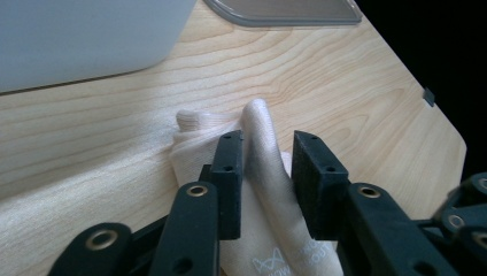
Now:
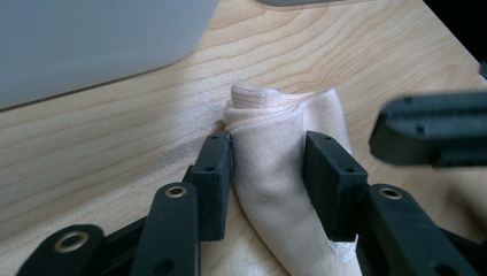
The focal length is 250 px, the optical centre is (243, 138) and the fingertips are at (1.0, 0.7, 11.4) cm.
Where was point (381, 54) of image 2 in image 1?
[337, 74]
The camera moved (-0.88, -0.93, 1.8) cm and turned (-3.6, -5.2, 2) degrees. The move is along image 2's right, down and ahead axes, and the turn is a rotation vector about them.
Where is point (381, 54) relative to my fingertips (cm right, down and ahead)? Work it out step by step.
Same point in image 1: (337, 74)
Lens distortion: small
With the camera's turn undone = (337, 74) rotated by (3.6, 5.2, -2) degrees = (363, 50)
Disparity in x = 363 − 381 = -18 px
Pixels from centre = 363 − 243 = 120 px
Depth = (focal length × move right − pixels from centre × move ahead) ÷ disparity = (250 × (-0.88) − 120 × 1.8) ÷ (-18) = (-220 − 216) ÷ (-18) = -436 ÷ (-18) = 24.2 cm
Right of the camera ≈ 13.5 cm
Down from the camera ≈ -8.2 cm
From the fingertips = (right, down, depth) − fingertips = (13.5, -8.2, 24.2) − (1.0, 0.7, 11.4) = (12.5, -8.9, 12.8) cm
Would closing now pinch that exact spot? no
